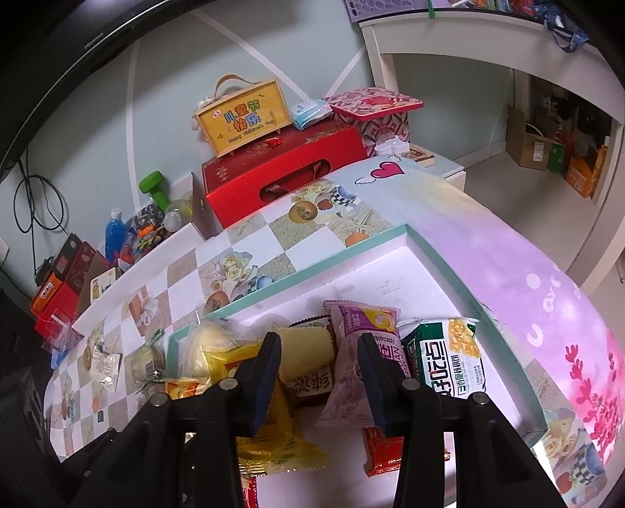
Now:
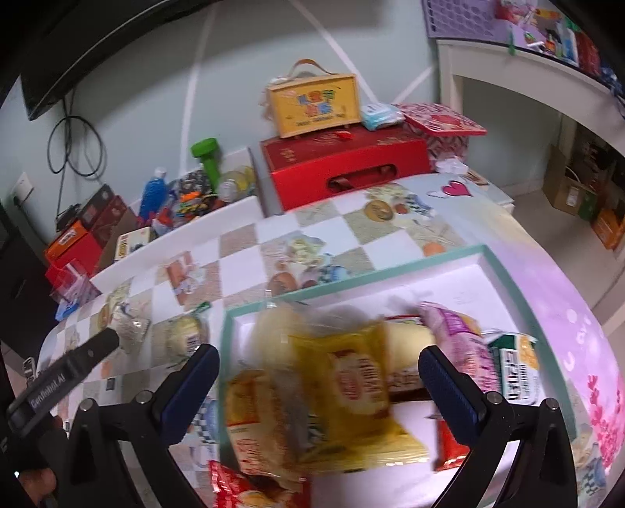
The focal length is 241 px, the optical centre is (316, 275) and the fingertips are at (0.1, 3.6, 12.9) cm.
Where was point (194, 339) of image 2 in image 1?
[151, 364]
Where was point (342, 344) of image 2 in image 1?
[237, 356]
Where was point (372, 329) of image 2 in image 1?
[264, 338]
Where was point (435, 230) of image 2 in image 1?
[358, 219]
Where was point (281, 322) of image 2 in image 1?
[201, 341]
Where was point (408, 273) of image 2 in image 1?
[326, 270]
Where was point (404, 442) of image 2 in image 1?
[298, 448]
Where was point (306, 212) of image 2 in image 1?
[237, 228]
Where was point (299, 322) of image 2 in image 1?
[219, 338]
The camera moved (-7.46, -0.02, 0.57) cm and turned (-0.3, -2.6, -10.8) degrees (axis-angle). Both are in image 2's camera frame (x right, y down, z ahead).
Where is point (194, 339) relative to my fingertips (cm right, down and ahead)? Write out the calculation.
Match in image 1: (151, 364)
Lens distortion: too large to triangulate
Depth by eye ≈ 23.1 cm
Right of the camera ≈ -13.3 cm
Down from the camera ≈ 7.0 cm
From the fingertips = (right, down, depth) - fingertips = (-13.3, 7.0, 23.1) - (0.1, 3.6, 12.9) = (-13.4, 3.4, 10.2) cm
Between the fingers? no
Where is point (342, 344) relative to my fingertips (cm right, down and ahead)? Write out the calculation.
Match in image 1: (237, 356)
Lens distortion: too large to triangulate
Depth by eye ≈ 15.1 cm
Right of the camera ≈ 1.7 cm
Down from the camera ≈ 4.5 cm
From the fingertips = (right, down, depth) - fingertips = (1.7, 4.5, 15.1) - (0.1, 3.6, 12.9) = (1.6, 0.9, 2.2) cm
Between the fingers? no
